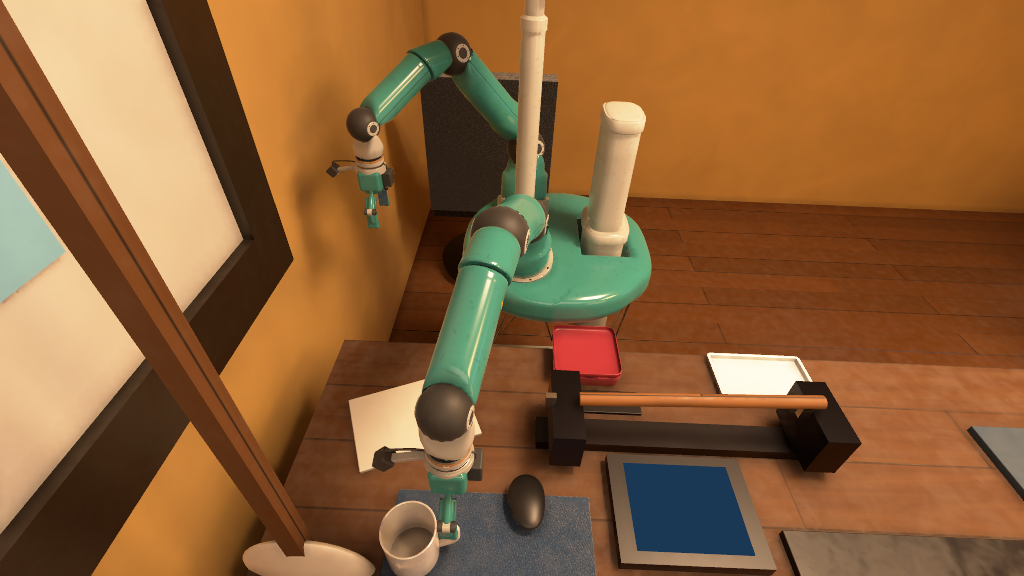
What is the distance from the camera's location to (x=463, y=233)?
2.762m

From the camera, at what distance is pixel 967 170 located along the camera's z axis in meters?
3.103

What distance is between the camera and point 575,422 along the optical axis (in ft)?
2.891

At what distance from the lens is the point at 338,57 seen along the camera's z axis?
4.769ft

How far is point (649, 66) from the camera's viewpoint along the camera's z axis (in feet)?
9.020

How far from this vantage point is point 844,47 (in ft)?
8.710

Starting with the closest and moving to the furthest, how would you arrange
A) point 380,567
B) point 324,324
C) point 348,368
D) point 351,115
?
1. point 380,567
2. point 351,115
3. point 348,368
4. point 324,324

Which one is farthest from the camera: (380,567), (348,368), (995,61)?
(995,61)

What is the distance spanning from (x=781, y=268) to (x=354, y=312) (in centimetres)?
236.2

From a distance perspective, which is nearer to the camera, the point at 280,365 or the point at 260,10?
the point at 260,10

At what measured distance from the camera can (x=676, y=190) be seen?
10.693 feet

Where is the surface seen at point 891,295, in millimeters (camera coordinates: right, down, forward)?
(2063, 41, 2555)

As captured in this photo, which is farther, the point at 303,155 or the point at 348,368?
the point at 303,155

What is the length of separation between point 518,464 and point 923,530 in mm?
755

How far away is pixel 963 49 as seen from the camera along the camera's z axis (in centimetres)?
264.4

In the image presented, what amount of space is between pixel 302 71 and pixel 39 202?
1.046m

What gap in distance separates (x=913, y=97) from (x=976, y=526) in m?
2.943

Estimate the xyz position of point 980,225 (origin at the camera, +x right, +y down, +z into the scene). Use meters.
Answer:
(3.138, -0.419, 3.149)

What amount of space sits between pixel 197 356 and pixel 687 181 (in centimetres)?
323.8

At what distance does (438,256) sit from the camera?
2700mm

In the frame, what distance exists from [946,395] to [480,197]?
158.9 cm

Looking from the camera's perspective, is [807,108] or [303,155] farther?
[807,108]

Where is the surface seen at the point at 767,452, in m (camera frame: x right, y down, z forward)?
(0.519, 0.334, 0.954)
